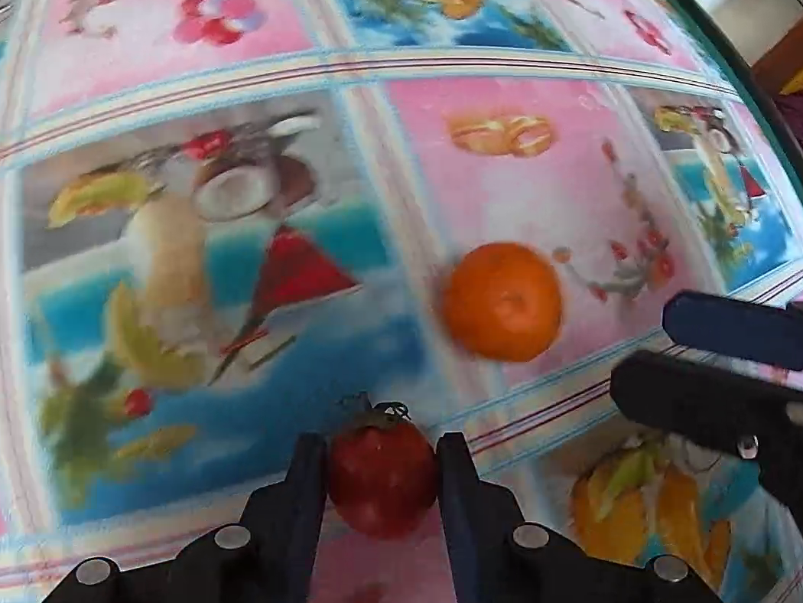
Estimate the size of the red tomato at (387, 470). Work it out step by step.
True size ≈ 2.8 cm
Edge pixels: (335, 506), (430, 442)
Apparent size = √((430 − 335)² + (506 − 442)²) = 115 px
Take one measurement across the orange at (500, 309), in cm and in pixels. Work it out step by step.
True size ≈ 3.4 cm
Edge pixels: (500, 241), (500, 362)
Apparent size = 362 − 241 = 121 px
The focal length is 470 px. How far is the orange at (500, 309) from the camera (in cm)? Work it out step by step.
Depth = focal length × true size / apparent size = 470 × 3.4 / 121 = 13.2 cm
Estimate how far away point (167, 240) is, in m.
0.14
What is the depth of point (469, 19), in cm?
19.9
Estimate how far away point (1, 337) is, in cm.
11.5
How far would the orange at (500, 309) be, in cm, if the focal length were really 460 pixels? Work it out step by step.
Depth = focal length × true size / apparent size = 460 × 3.4 / 121 = 12.9 cm
